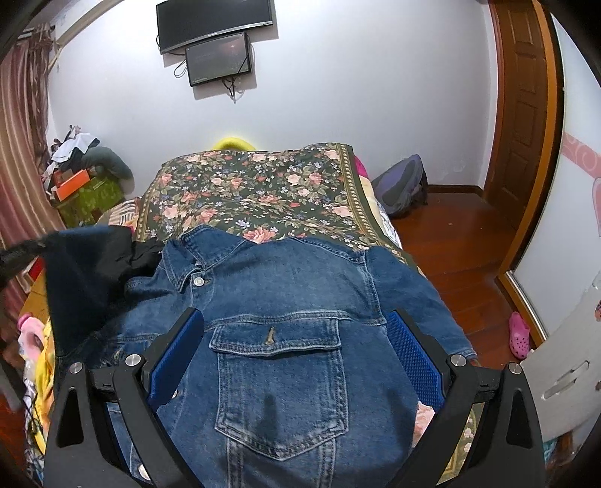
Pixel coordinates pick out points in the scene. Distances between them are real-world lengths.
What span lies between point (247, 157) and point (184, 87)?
0.950m

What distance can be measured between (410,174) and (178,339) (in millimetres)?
1489

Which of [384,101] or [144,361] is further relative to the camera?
[384,101]

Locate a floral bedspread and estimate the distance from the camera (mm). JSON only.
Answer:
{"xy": [259, 191], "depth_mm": 678}

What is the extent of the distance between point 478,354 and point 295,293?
897 mm

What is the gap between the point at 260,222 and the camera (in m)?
0.445

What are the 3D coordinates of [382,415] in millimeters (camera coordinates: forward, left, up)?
(142, -74, -136)

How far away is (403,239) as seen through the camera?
1225 millimetres

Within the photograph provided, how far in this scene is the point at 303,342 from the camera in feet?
0.663

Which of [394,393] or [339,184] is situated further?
[339,184]

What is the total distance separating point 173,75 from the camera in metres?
1.036

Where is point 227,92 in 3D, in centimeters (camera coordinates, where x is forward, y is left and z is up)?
(116.9, 40.8, 98.7)

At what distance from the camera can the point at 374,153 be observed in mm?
1461

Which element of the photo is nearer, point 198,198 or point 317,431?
point 317,431

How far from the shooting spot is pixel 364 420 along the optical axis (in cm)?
14.1

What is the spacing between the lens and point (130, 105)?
110.1 centimetres

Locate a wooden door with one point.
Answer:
(526, 98)

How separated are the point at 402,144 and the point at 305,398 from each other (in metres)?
1.711

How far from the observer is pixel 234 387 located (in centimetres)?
17.7
